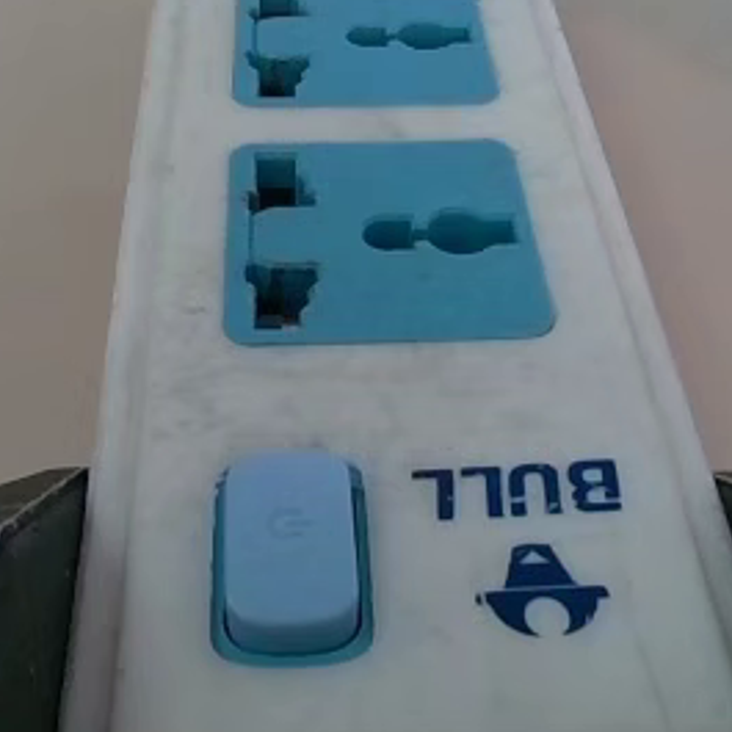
The physical width of the blue switch comes out to 1.2 centimetres.
Based on the photo, the length of the blue switch is estimated at 1.7 centimetres.
